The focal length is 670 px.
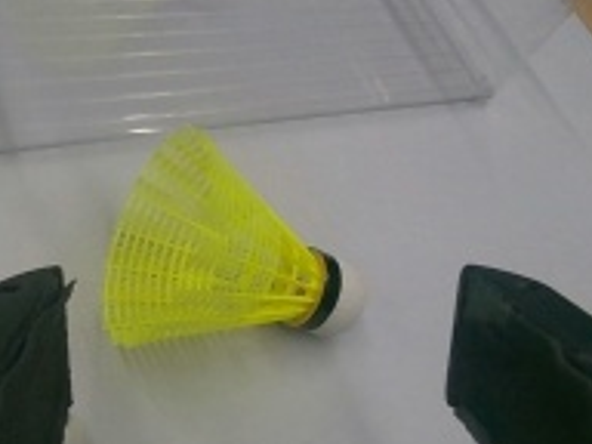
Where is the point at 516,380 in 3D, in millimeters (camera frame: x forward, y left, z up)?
(86, -27, -20)

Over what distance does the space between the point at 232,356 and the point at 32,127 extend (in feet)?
0.335

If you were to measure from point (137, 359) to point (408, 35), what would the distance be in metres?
0.153

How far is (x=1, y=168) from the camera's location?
0.215 meters

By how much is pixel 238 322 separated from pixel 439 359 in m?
0.085

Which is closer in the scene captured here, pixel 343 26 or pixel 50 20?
pixel 50 20

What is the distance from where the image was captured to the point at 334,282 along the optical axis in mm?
211

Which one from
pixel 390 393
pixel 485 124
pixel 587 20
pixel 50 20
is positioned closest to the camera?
pixel 50 20

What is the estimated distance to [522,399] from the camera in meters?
0.084

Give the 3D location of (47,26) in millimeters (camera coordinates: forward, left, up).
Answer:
(176, 67, 53)

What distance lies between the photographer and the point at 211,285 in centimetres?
18.6

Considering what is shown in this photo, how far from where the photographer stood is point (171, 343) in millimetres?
206

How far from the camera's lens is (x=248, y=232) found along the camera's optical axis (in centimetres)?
19.1

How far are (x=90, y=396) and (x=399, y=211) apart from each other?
144mm

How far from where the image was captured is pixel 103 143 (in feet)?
0.775

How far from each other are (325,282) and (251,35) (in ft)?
0.269

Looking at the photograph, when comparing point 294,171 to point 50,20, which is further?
point 294,171

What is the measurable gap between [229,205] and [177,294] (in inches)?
1.19

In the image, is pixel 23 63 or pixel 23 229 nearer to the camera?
pixel 23 63

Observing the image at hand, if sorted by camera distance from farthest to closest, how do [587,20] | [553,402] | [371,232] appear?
[587,20], [371,232], [553,402]

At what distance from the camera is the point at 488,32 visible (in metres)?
0.281

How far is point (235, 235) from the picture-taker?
19.0 centimetres

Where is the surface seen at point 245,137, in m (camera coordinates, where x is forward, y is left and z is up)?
(0.264, 0.021, 0.033)
